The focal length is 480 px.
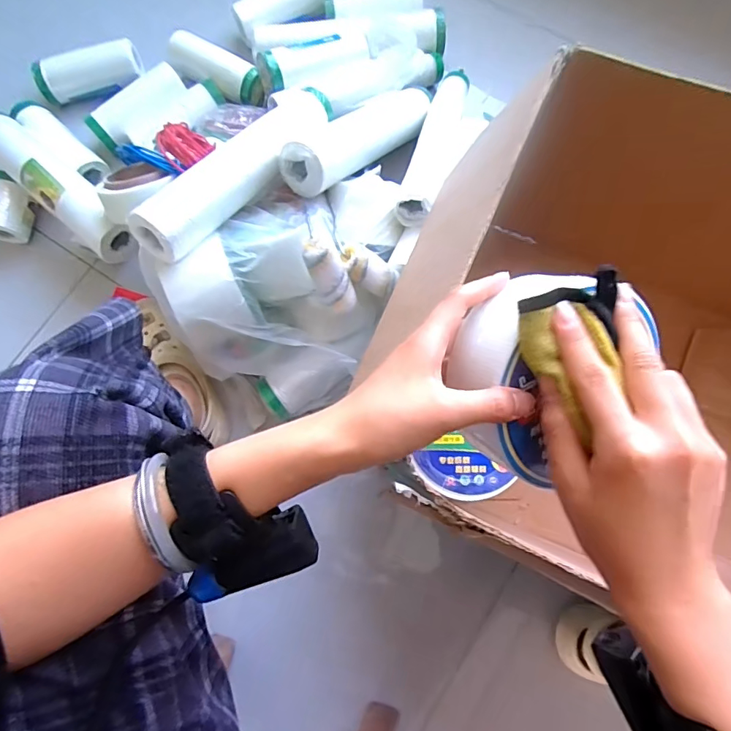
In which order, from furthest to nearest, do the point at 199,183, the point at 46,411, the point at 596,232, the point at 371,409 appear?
the point at 596,232, the point at 199,183, the point at 46,411, the point at 371,409

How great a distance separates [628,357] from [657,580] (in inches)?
4.07

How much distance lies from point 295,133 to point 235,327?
0.28 metres

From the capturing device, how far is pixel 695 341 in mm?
715

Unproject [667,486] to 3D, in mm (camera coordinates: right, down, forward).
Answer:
(134, 54, 213)

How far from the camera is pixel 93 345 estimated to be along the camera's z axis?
38.9 cm

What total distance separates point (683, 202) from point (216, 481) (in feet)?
2.51

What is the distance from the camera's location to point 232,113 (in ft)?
2.55

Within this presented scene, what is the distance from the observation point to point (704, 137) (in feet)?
2.15

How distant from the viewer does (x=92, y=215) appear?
0.66 meters

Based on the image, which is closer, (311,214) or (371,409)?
(371,409)

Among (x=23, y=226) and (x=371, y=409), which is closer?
(x=371, y=409)

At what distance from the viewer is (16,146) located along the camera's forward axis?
745mm

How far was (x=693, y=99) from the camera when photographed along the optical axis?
0.64 meters

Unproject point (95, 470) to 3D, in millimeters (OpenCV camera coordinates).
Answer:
(-156, 61, 277)

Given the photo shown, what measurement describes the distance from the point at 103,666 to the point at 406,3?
100.3 centimetres

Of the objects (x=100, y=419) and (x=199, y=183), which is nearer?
(x=100, y=419)

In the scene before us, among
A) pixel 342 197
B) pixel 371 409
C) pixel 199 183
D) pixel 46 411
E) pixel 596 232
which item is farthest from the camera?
pixel 596 232

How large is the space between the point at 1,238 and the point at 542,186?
0.88 meters

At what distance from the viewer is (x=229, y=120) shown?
0.77m

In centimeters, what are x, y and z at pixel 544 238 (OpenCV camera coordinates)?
(28.9, -20.5, 77.5)

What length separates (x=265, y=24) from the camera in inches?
32.03

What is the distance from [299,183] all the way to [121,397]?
16.02 inches
